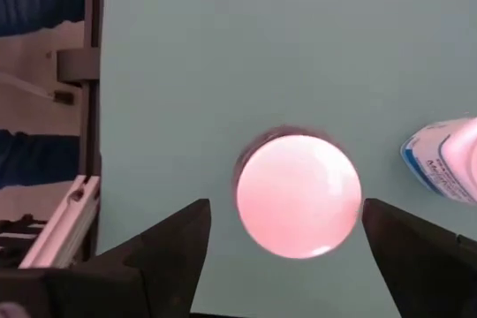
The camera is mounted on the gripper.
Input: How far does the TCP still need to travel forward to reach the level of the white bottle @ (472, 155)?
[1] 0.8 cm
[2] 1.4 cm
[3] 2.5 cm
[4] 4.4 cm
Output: 4
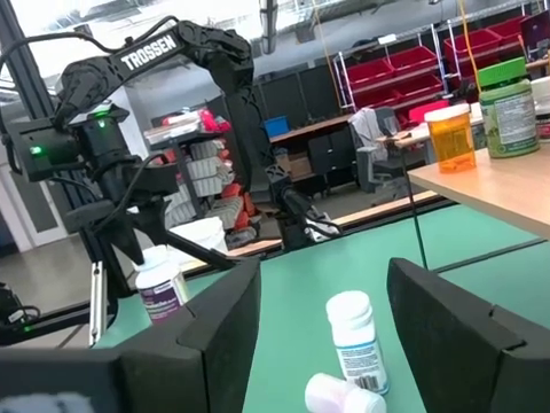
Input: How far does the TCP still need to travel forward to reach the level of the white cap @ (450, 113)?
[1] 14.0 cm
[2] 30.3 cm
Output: 2
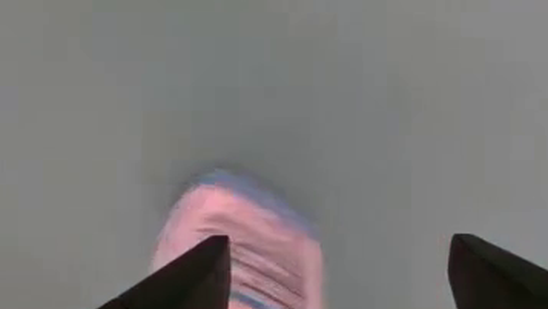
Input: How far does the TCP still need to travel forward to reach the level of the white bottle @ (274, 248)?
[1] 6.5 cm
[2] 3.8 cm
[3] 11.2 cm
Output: 1
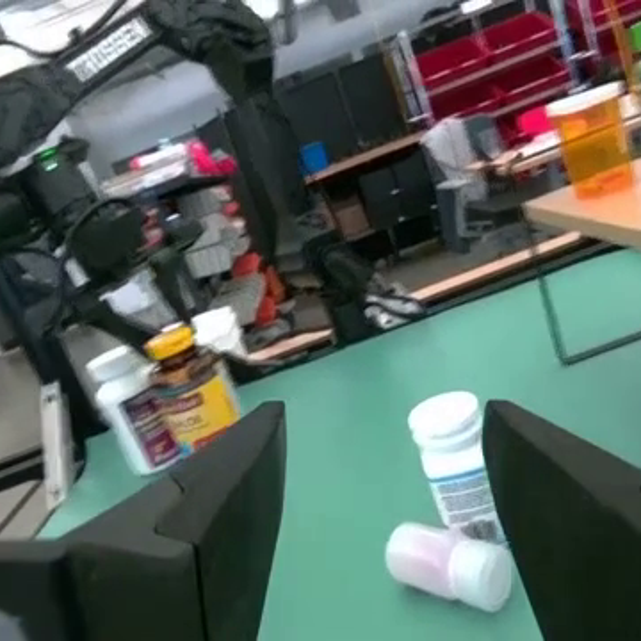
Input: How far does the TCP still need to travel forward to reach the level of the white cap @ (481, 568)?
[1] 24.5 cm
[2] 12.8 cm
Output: 2
